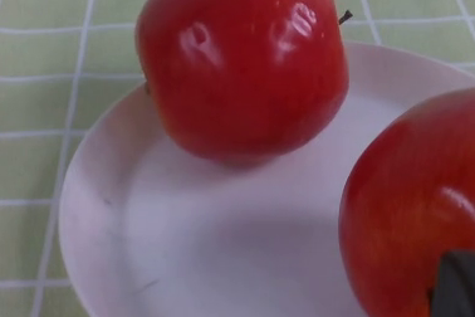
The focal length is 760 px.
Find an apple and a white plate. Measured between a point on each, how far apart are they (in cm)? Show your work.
Apple: pixel (240, 50), depth ≈ 24.6 cm
White plate: pixel (204, 267), depth ≈ 26.8 cm
Gap across the image ≈ 7.4 cm
Depth gap = 26.8 - 24.6 = 2.2 cm
Distance = √(gap across the image² + depth gap²) = √(7.4² + 2.2²) = 7.7 cm
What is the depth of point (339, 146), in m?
0.312
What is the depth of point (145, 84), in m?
0.312
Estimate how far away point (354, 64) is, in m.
0.334
